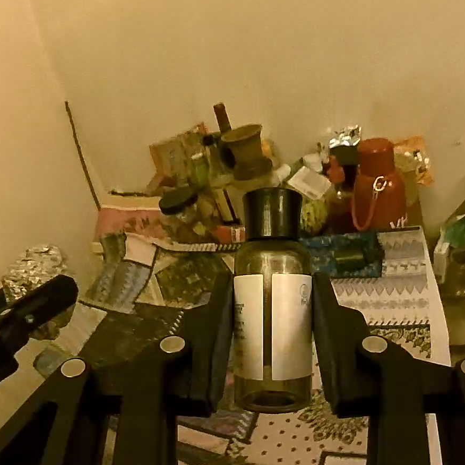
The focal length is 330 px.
Operator: How wide must the gripper open to fit around the small bottle at <272, 283>?
[A] 0.3 centimeters
[B] 1.2 centimeters
[C] 0.6 centimeters
[D] 2.5 centimeters
Robot: [D]
Operator: Please tell me the depth of the small bottle at <272, 283> as seen from the camera.
[A] 10.3 centimeters
[B] 21.1 centimeters
Robot: [A]
